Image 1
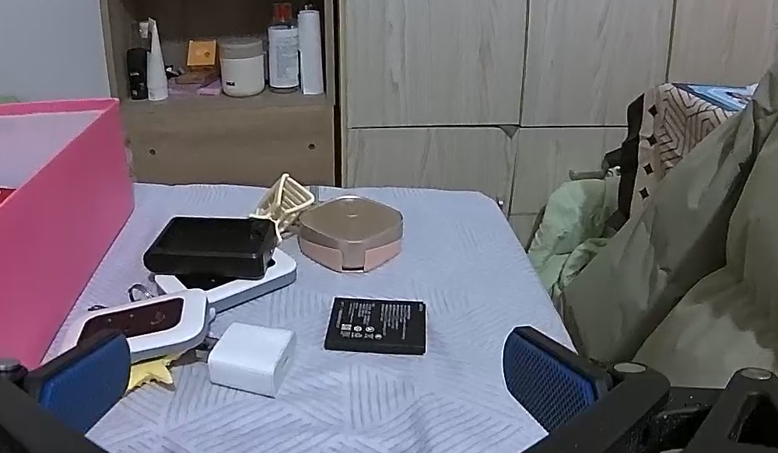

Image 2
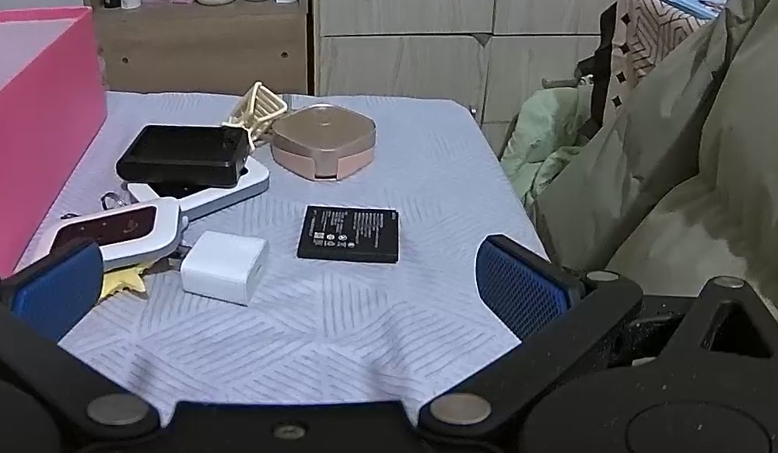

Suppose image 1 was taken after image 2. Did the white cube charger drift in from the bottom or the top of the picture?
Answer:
The top.
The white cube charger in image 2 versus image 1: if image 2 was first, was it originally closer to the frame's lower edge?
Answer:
No.
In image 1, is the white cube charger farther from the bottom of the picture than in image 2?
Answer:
No.
